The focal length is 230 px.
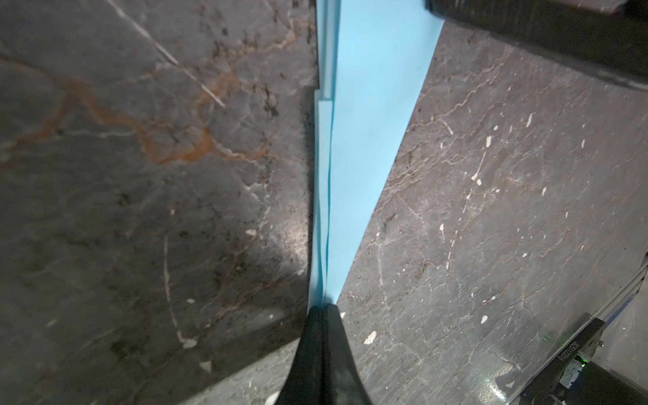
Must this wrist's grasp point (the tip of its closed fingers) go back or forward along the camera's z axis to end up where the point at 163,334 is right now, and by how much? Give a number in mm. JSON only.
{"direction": "back", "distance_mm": 23}

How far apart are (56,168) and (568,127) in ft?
0.824

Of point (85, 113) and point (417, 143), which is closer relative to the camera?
point (85, 113)

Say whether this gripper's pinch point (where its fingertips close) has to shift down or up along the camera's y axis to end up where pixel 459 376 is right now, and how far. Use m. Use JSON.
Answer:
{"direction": "down", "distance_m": 0.084}

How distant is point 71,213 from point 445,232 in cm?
14.4

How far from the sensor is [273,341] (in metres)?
0.090

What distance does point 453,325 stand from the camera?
0.499ft

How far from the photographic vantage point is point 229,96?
6.3cm

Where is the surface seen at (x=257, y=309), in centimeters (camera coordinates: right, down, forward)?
(-2.5, 4.1, 8.3)

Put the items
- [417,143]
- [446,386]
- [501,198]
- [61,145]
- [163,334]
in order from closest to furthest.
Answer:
[61,145] → [163,334] → [417,143] → [501,198] → [446,386]

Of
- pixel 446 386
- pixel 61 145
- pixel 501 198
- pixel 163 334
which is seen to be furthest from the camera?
pixel 446 386

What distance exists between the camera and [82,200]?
0.055m

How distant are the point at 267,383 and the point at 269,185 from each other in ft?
0.261

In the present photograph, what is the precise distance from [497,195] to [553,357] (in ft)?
1.013

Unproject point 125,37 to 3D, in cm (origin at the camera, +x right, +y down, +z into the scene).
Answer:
(-4.5, -3.2, 5.1)

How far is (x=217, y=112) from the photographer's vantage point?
0.062 m

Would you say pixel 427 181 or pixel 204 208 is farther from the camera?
pixel 427 181

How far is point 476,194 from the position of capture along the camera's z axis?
0.125 m

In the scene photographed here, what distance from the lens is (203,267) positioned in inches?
2.80

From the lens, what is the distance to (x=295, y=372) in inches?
2.51

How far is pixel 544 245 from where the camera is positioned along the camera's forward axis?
0.608 ft

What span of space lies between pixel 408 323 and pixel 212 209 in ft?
0.393

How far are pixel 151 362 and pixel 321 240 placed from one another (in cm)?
6.5

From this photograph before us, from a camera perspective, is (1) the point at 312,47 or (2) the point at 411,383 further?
(2) the point at 411,383

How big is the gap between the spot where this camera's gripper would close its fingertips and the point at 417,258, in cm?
5.7

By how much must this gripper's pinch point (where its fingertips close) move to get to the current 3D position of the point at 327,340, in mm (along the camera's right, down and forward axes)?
(2, -5, -20)

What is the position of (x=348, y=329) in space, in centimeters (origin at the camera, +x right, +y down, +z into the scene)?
(1.2, 6.1, 10.7)
